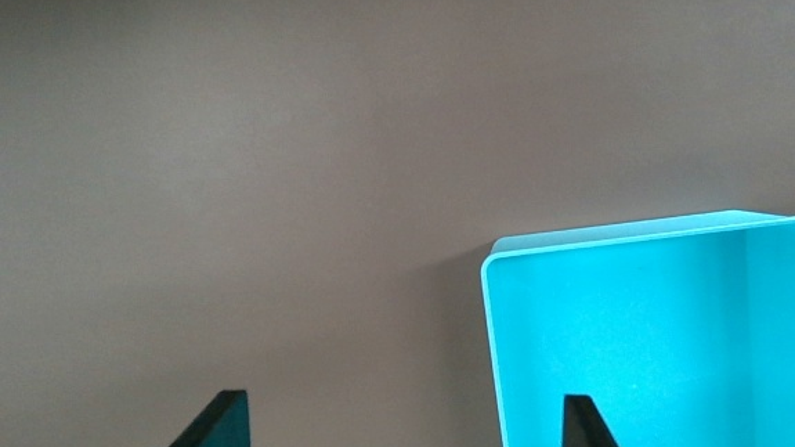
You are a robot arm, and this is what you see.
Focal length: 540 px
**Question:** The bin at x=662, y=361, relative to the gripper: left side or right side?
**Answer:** It's right for the bin at x=662, y=361.

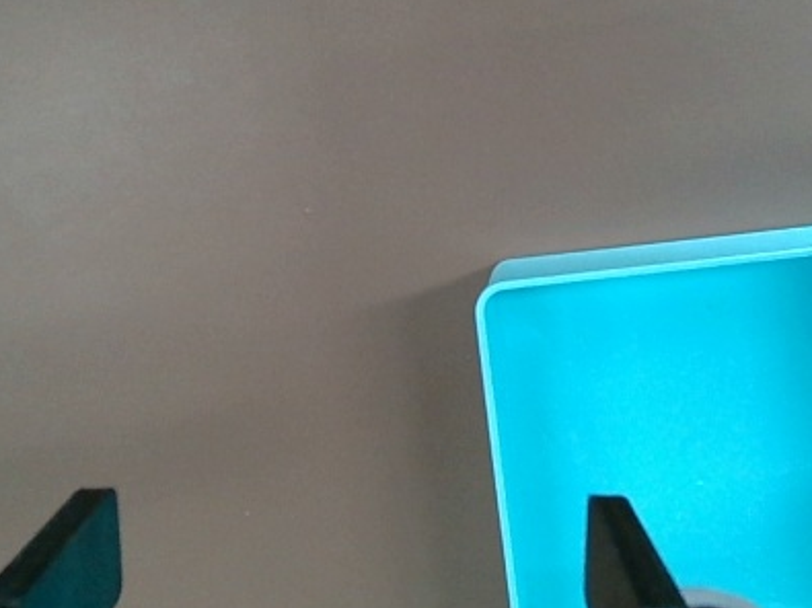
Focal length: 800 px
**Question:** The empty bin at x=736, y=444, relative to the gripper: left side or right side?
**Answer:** It's right for the empty bin at x=736, y=444.

